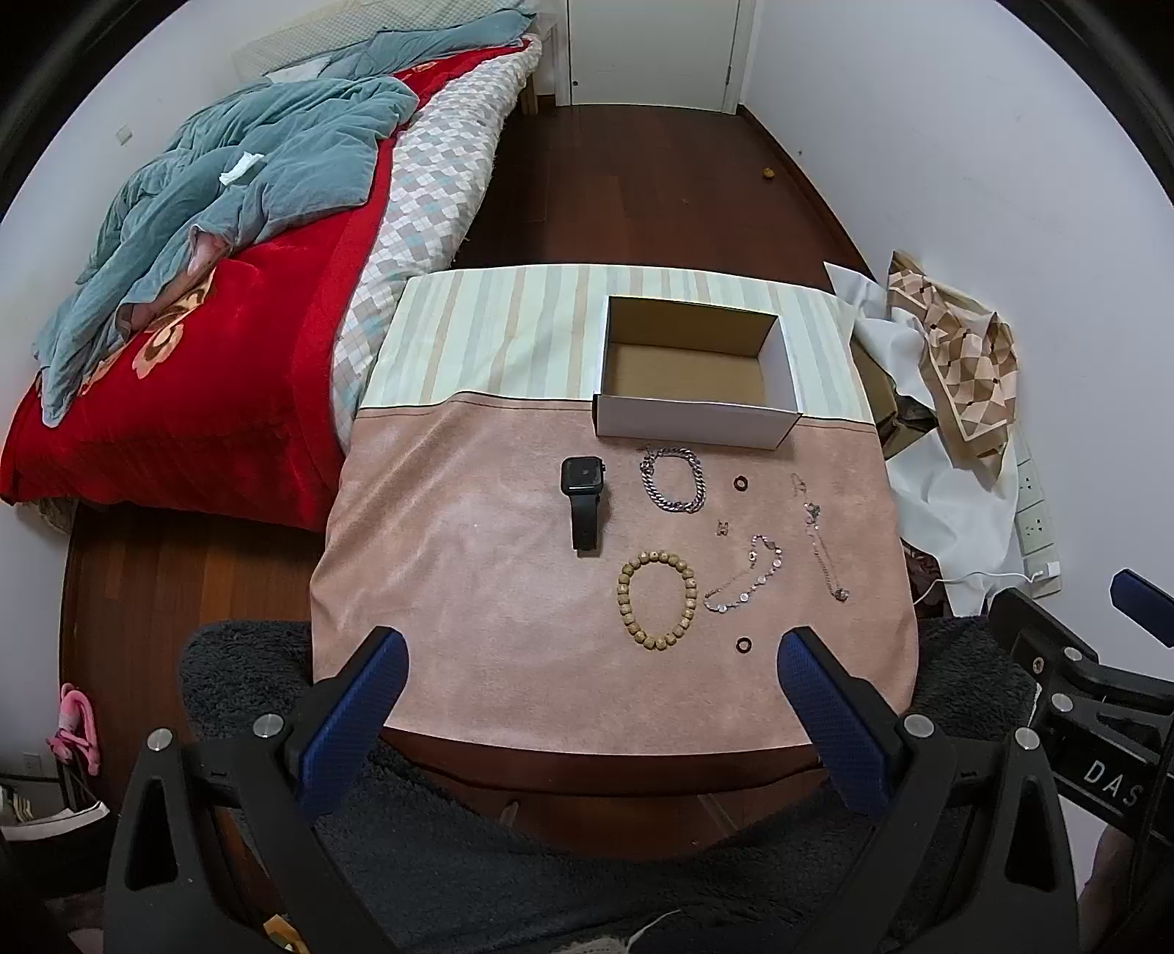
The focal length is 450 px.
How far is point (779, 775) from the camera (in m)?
0.31
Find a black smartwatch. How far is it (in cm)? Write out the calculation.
Pixel: (580, 472)
Opposite edges: (578, 550), (584, 457)
Size in the image = sqrt((584 - 578)**2 + (550 - 457)**2) = 93 px
Real size ~ 7.7 cm
Depth = focal length * real size / size in the image = 450 * 7.7 / 93 = 37.3 cm
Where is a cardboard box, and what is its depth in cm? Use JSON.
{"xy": [687, 372], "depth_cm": 45.0}
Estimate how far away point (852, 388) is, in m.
0.45
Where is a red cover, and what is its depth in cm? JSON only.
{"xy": [210, 415], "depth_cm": 41.5}
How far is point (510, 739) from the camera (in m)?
0.33
